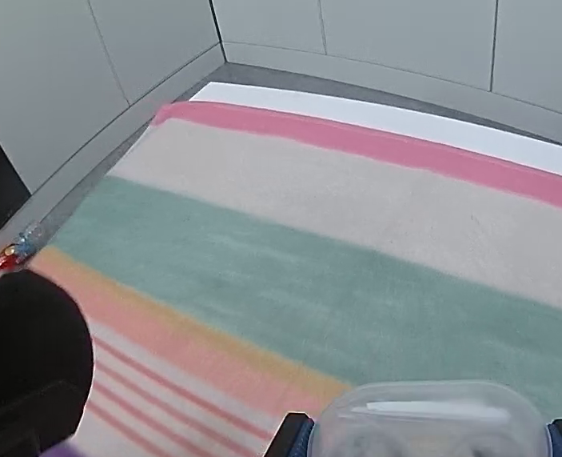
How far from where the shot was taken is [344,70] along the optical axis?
1.286 meters

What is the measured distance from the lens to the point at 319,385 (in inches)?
9.72

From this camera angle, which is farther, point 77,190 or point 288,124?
point 77,190

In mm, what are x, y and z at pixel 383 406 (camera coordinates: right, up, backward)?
(24, -43, -111)

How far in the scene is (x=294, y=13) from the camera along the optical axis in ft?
4.122

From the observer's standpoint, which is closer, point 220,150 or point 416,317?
point 416,317

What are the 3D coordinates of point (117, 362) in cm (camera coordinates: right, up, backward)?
(-10.7, -7.8, -29.1)

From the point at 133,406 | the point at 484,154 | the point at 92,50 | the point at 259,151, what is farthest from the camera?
the point at 92,50

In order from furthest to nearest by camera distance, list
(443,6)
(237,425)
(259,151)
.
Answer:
(443,6) → (259,151) → (237,425)

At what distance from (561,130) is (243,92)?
811 millimetres

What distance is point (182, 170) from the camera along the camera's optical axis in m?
0.406

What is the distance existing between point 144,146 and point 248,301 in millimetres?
226

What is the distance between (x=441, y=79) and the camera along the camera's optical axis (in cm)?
109.5

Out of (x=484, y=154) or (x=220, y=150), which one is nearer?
(x=484, y=154)

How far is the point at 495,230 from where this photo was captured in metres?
0.286

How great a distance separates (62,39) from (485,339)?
4.115 feet

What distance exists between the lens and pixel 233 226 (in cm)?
34.4

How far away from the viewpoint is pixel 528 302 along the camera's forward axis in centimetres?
24.6

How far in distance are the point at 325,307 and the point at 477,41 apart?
35.68 inches

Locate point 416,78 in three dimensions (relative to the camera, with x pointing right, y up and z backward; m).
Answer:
(0.315, 0.375, -1.147)

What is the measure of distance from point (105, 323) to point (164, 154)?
0.170 m

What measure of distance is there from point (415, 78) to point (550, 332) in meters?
1.031

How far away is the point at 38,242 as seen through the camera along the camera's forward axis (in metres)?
1.188
